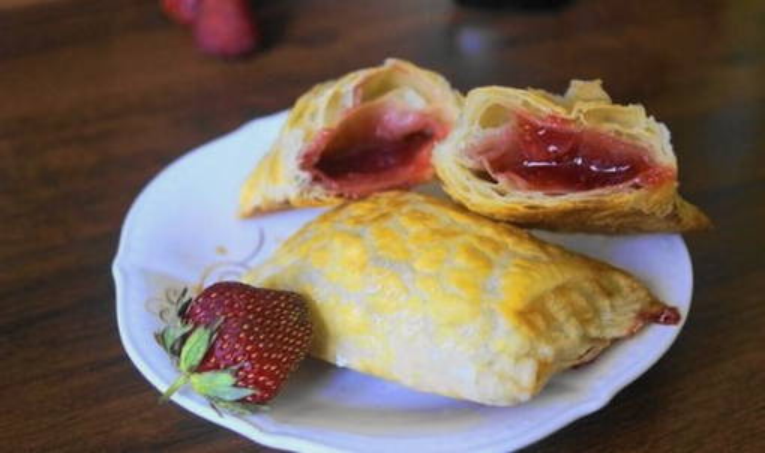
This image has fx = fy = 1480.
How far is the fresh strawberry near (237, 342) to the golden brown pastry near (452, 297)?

2.3 inches

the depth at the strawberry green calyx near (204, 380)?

15.2 inches

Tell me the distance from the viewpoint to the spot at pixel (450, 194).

16.8 inches

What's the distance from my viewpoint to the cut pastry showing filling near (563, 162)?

16.7 inches

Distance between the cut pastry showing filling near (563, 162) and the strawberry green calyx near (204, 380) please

4.8 inches

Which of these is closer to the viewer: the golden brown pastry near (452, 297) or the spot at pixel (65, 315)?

the golden brown pastry near (452, 297)

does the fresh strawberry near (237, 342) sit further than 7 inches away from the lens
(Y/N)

Y

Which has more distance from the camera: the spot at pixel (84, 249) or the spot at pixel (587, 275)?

the spot at pixel (84, 249)

